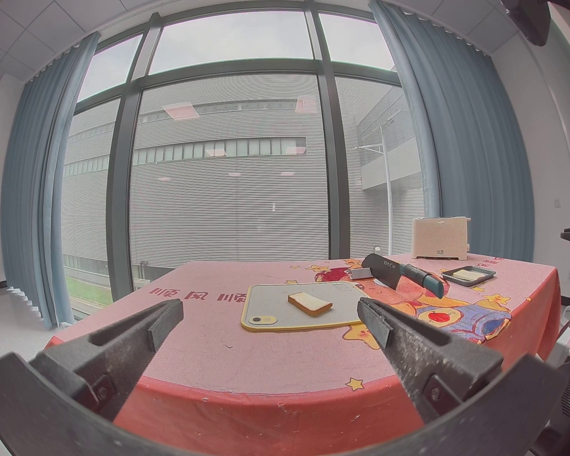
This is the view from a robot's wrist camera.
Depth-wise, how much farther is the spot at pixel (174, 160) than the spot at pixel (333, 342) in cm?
75.3
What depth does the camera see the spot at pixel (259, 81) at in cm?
101.5
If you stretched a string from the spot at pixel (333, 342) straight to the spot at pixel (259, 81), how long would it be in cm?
136.6
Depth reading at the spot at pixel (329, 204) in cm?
111.1
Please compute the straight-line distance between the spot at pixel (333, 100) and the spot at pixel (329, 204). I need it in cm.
65.4
